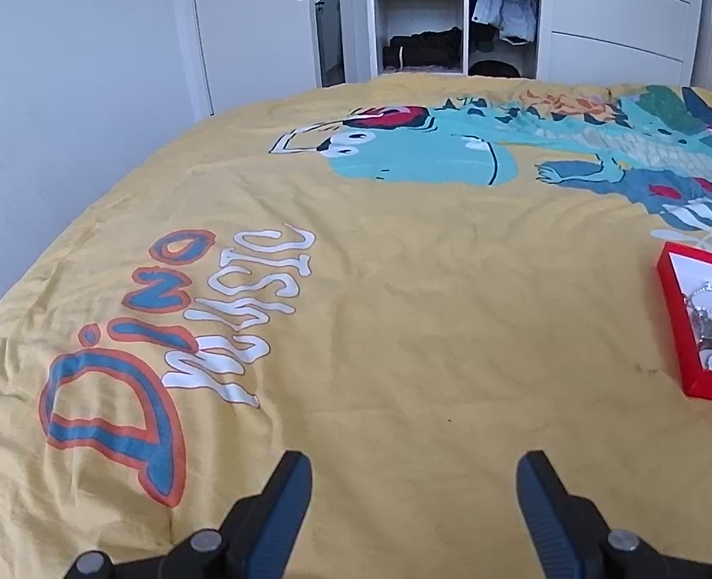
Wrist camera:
Q: Out of point column 64, row 445 and point column 101, row 284, which one is the farther away?
A: point column 101, row 284
Q: what's the real distance point column 601, row 67 to point column 329, row 247
A rough figure will do. Spell it out.
A: one hundred fifty-eight centimetres
Q: Depth estimate for point column 601, row 67, please. A rough figure will do. Spell it out.
A: one hundred thirty-five centimetres
Q: 400 centimetres — is point column 215, row 42 closer than that to the camera?
A: yes
Q: Point column 125, row 471 and point column 484, row 165: which is further from the camera?
A: point column 484, row 165
